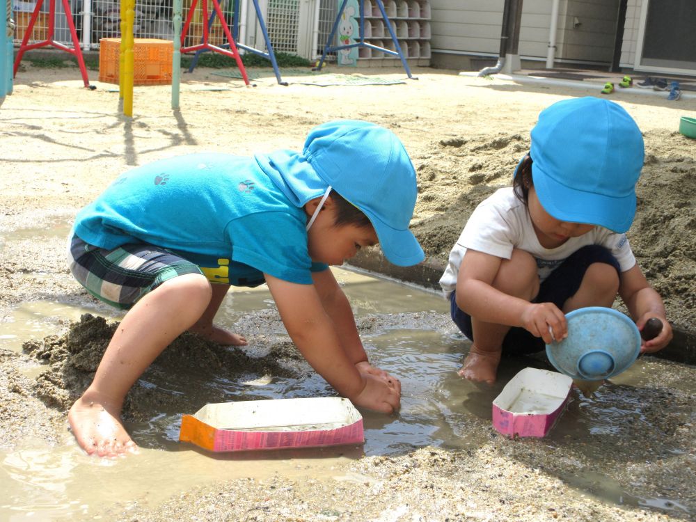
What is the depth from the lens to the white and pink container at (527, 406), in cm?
214.3
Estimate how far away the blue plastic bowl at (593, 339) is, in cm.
203.1
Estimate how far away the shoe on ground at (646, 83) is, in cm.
1016.4
